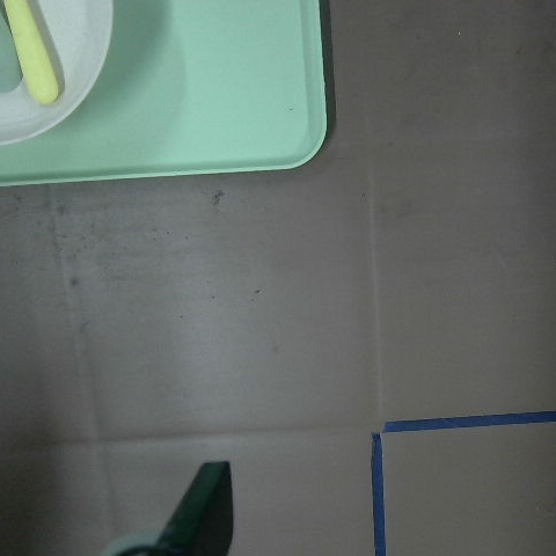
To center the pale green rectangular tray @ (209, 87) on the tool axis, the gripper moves 12.3 centimeters to the left and 18.0 centimeters up.
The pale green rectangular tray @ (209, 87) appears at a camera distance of 41.0 centimeters.
